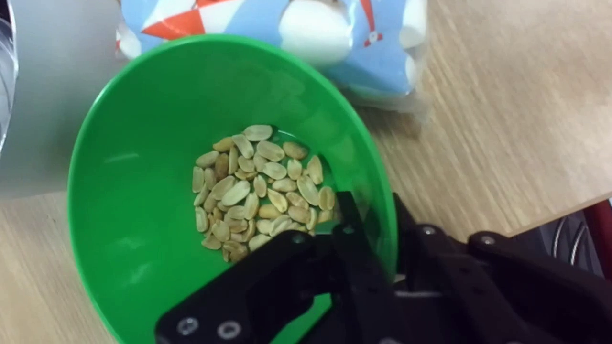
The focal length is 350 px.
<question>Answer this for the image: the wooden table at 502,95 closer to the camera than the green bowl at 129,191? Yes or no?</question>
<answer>Yes</answer>
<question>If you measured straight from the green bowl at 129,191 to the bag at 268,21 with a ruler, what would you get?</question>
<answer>roughly 12.0 cm</answer>
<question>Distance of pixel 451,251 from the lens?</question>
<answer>Approximately 11.1 cm.</answer>
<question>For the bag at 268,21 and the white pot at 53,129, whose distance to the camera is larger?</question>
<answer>The white pot is the more distant one.</answer>
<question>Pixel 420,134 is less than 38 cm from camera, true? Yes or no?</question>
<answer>Yes</answer>
